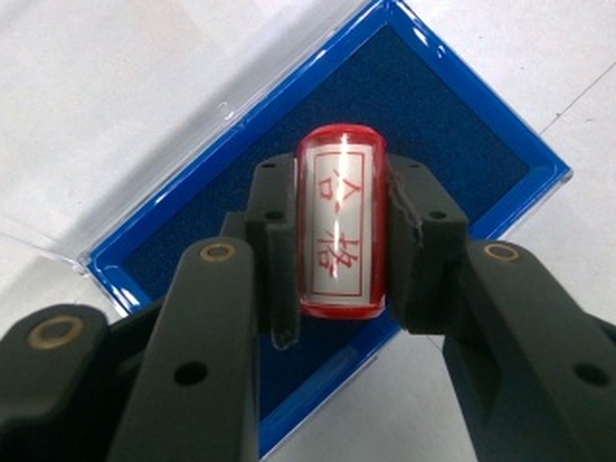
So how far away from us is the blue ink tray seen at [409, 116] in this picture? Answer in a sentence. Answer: The distance between the lens and the blue ink tray seen at [409, 116] is 0.13 metres.
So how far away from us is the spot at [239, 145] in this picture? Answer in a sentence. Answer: The distance between the lens and the spot at [239, 145] is 0.13 metres.
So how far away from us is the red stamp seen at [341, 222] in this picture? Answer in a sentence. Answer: The distance between the lens and the red stamp seen at [341, 222] is 0.10 metres.
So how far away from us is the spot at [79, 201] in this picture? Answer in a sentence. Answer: The distance between the lens and the spot at [79, 201] is 0.15 metres.
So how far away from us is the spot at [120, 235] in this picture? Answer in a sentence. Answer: The distance between the lens and the spot at [120, 235] is 0.13 metres.
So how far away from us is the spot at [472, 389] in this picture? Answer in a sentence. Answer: The distance between the lens and the spot at [472, 389] is 0.08 metres.
